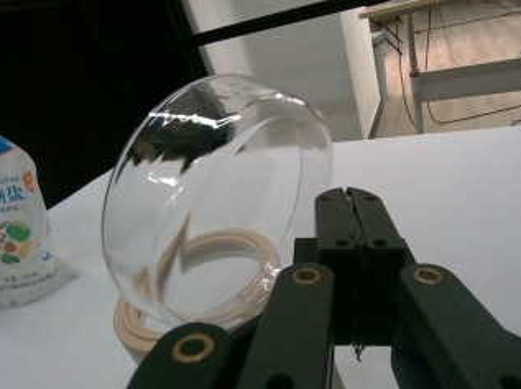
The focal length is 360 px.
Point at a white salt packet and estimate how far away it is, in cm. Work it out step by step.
Pixel: (17, 273)
Edges: (21, 150), (21, 304)
Apparent span = 304 - 150 = 154 px
Actual span: about 14.9 cm
Distance from the camera = focal length * actual span / apparent span = 360 * 14.9 / 154 = 34.8 cm
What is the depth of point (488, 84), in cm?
159.3
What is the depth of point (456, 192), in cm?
34.3
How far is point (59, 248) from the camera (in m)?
0.427
